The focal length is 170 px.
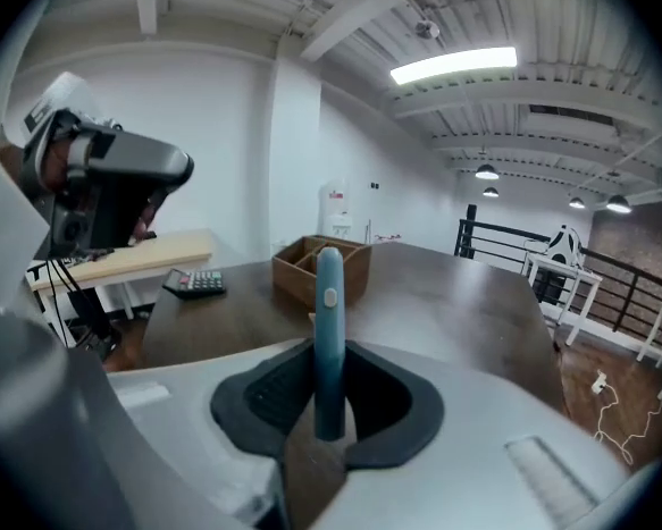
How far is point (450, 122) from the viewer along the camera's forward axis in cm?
227.6

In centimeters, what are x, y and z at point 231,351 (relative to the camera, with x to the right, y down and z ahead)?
(-13.6, 11.9, 20.1)

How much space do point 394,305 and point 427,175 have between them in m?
4.223

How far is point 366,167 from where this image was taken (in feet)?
7.474

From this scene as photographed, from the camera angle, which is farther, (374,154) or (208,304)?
(374,154)

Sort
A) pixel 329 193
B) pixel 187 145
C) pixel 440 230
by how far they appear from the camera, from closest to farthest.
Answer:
pixel 187 145, pixel 329 193, pixel 440 230

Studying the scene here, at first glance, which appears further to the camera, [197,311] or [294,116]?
[294,116]

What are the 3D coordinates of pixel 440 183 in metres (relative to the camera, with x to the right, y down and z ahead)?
(2.882, -2.129, 3.813)

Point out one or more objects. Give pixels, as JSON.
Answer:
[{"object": "utility knife", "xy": [329, 324]}]

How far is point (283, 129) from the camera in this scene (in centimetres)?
126.0

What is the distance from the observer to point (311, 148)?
4.855 ft

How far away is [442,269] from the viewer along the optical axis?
60.1 cm

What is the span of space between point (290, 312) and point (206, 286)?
0.649 ft

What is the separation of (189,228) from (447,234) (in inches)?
258.23

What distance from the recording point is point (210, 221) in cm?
135.6

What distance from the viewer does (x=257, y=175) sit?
148.6 centimetres

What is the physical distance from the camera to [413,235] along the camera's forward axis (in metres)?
3.612

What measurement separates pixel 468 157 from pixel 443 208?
1678 mm
